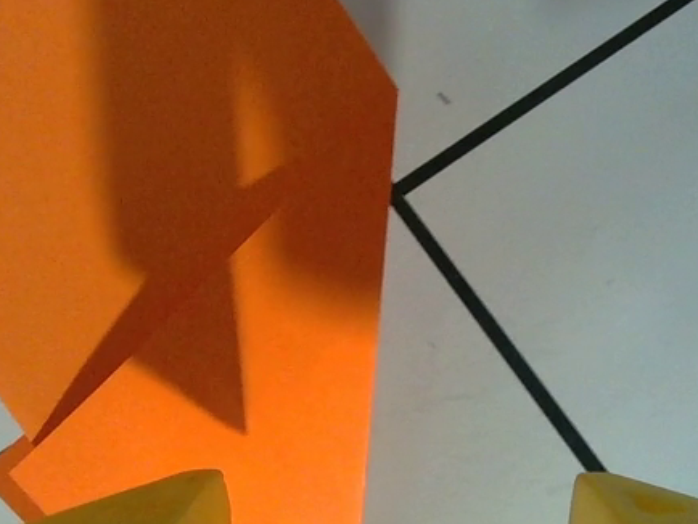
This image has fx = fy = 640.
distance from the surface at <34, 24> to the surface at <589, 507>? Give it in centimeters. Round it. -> Approx. 11 centimeters
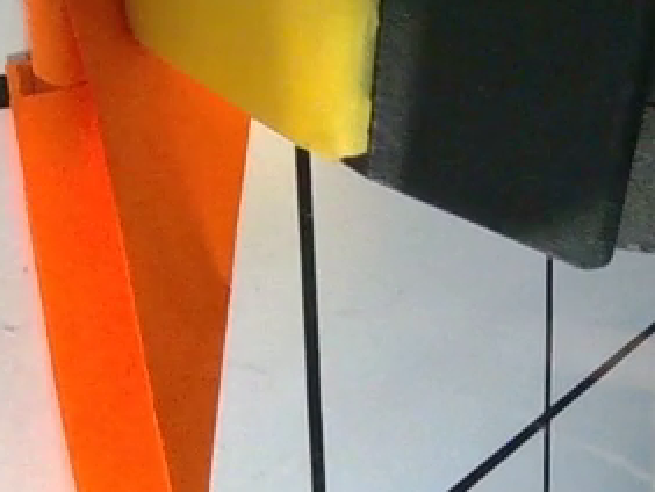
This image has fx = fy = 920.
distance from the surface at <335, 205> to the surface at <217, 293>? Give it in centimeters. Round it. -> Approx. 3 centimeters
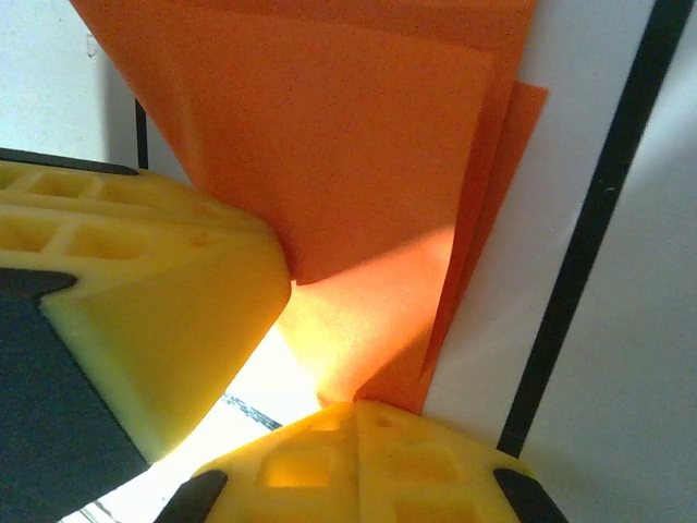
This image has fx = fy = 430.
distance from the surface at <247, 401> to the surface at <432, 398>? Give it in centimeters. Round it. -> Approx. 5 centimeters
